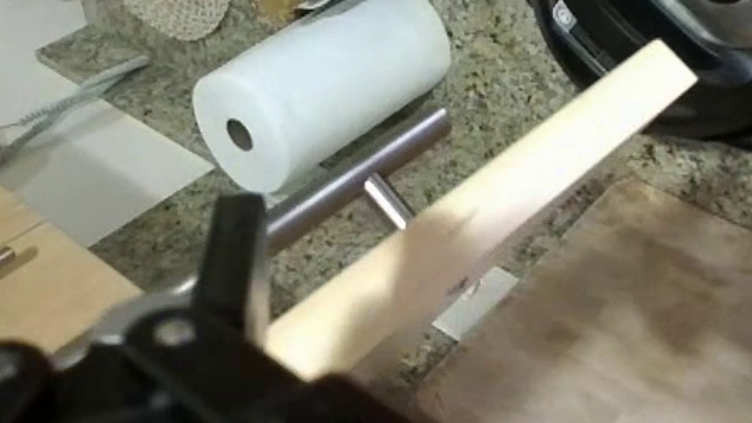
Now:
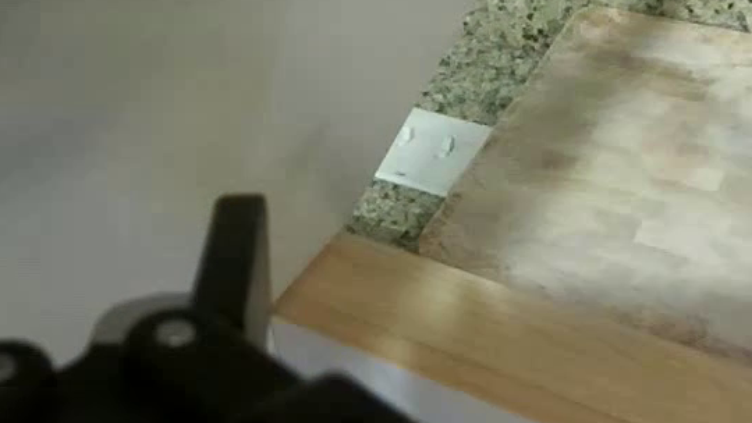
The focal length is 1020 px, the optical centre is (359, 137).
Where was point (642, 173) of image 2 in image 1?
[635, 365]
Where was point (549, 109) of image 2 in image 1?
[567, 279]
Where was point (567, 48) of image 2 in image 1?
[599, 219]
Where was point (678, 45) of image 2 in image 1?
[701, 239]
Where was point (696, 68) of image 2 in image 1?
[711, 267]
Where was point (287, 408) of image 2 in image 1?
on the gripper
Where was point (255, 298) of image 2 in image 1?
on the gripper
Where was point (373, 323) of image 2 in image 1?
out of view
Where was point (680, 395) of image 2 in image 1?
out of view
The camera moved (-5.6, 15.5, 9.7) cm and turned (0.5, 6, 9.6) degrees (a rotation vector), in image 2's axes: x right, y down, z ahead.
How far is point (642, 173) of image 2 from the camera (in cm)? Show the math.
Match in image 1: (635, 365)
Lens distortion: small
With the camera's turn undone = (635, 365) rotated by (-0.5, -6, -9.6) degrees = (558, 329)
Shift in y = 329 - 173 = 156 px
Pixels from centre = 329 - 137 = 192 px
Depth = (focal length · move down - pixels from centre · move ahead) / shift = (1020 · 15.5 - 192 · 9.7) / 156 = (15810 - 1862.4) / 156 = 13947.6 / 156 = 89.4 cm
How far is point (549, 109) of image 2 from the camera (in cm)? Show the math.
Match in image 1: (567, 279)
Lens distortion: small
With the camera's turn undone = (567, 279) rotated by (-0.5, -6, -9.6) degrees = (479, 258)
Shift in y = 258 - 109 = 149 px
Pixels from centre = 258 - 137 = 121 px
Depth = (focal length · move down - pixels from centre · move ahead) / shift = (1020 · 15.5 - 121 · 9.7) / 149 = (15810 - 1173.7) / 149 = 14636.3 / 149 = 98.2 cm
